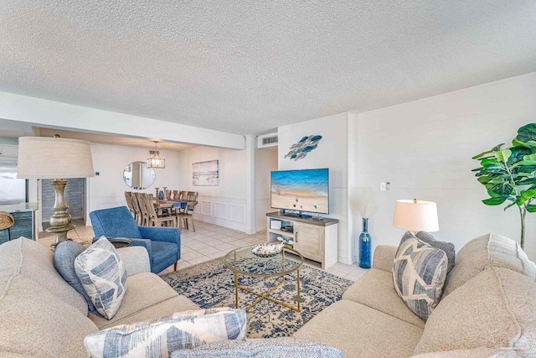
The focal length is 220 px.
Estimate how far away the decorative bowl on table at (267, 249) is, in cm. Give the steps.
Endpoints: (251, 251), (282, 249)
Actual size ~ 36.7 cm
Apparent size = sqrt((282 - 251)**2 + (251 - 249)**2) = 31 px
Distance = focal length * actual size / apparent size = 220 * 36.7 / 31 = 260.5 cm
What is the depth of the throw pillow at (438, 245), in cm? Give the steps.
Endpoints: (418, 231), (451, 270)
Actual size ~ 36.5 cm
Apparent size = sqrt((451 - 418)**2 + (270 - 231)**2) = 51 px
Distance = focal length * actual size / apparent size = 220 * 36.5 / 51 = 157.5 cm
